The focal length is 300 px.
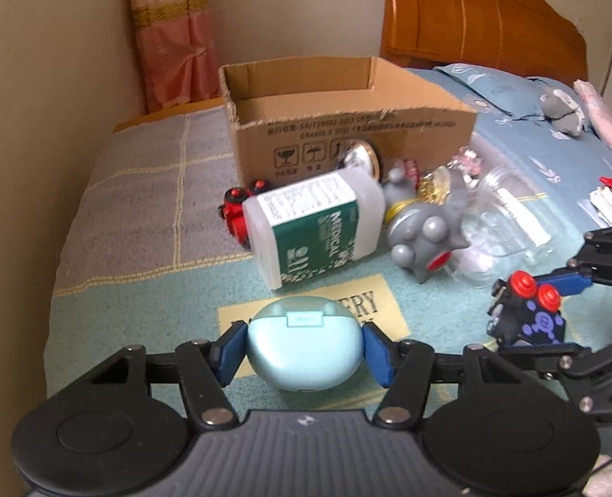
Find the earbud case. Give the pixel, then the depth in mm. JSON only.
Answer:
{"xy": [303, 344], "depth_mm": 129}

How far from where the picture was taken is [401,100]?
15.17 inches

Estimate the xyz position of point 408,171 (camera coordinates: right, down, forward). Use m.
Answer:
(0.084, -0.064, 0.233)

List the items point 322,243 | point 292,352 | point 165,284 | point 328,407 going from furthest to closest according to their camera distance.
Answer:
point 165,284 > point 322,243 > point 328,407 > point 292,352

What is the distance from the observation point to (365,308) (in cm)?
19.9

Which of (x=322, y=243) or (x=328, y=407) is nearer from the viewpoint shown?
(x=328, y=407)

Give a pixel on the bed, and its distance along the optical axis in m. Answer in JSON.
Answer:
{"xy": [138, 211], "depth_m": 0.256}

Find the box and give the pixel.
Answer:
(349,105)

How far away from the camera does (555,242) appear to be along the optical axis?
0.244 m

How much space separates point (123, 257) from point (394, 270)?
0.220 m

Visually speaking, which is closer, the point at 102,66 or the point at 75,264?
the point at 75,264

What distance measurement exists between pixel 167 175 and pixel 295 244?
20.2 cm

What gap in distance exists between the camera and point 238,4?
829mm

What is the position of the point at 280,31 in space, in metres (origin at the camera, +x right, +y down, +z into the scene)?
(-0.101, -0.858, 0.959)

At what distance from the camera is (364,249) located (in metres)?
0.211

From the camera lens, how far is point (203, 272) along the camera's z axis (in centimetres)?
21.6

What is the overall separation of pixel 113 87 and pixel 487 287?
76.5 centimetres

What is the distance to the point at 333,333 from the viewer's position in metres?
0.133

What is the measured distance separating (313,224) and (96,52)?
24.30 inches

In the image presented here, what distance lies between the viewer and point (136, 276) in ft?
0.684
